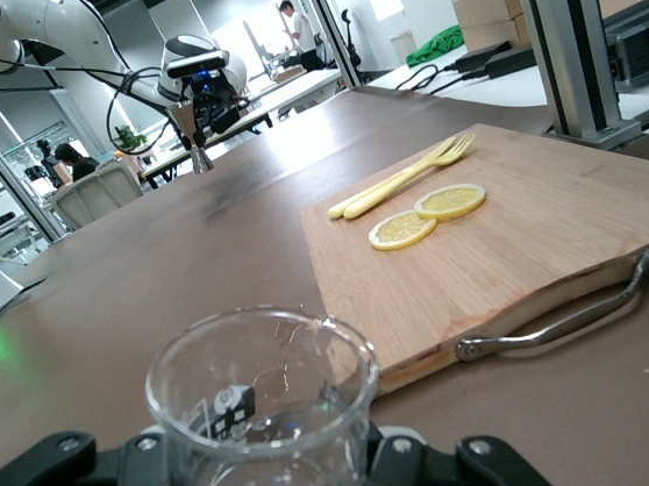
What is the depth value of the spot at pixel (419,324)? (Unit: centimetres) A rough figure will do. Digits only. 25
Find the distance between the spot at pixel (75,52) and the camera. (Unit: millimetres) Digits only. 878
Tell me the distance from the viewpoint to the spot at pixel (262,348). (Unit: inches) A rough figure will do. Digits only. 6
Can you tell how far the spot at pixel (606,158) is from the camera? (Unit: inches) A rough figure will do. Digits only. 13
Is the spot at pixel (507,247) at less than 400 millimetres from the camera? Yes.
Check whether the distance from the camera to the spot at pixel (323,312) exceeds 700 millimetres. No.
